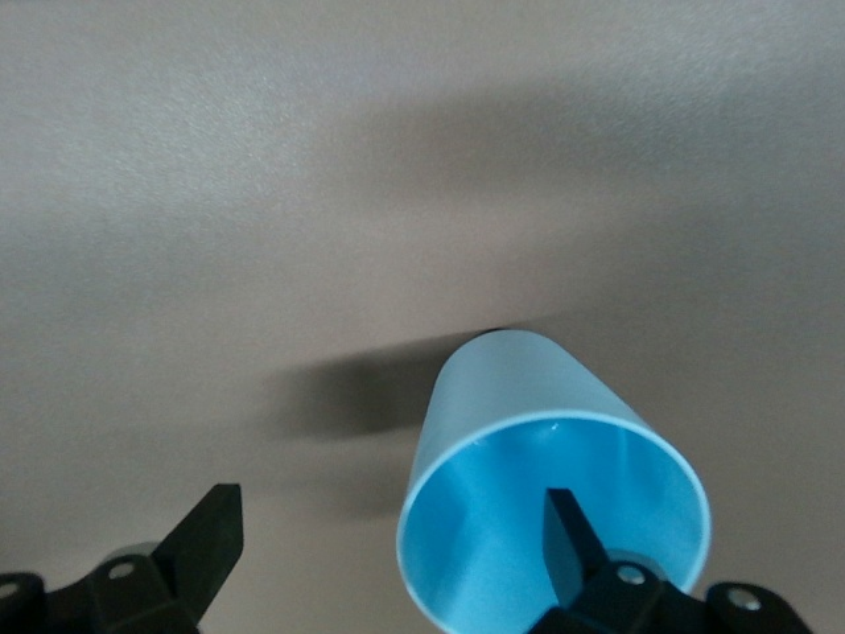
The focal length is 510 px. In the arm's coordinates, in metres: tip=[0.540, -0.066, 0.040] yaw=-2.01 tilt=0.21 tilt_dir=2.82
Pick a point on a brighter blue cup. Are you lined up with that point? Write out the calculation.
Brighter blue cup: pixel (479, 527)
Spot straight below the gripper: (398, 439)
Gap right in the image: about 0.029 m
Gap up in the image: about -0.012 m
Image right, in the arm's axes = (cos(yaw), sin(yaw)) = (cos(-2.01), sin(-2.01)) = (-0.425, -0.905)
Image up, in the arm's axes = (-sin(yaw), cos(yaw)) = (0.905, -0.425)
Move = gap right * image right + gap up * image up = 0.029 * (-0.425, -0.905) + (-0.012) * (0.905, -0.425) = (-0.023, -0.021) m
Goal = tip + move = (0.540, -0.066) + (-0.023, -0.021) = (0.517, -0.087) m
Length of the move = sqrt((-0.023)^2 + (-0.021)^2) = 0.031 m
Lined up (within 0.02 m)? 0.031 >= 0.02, so no
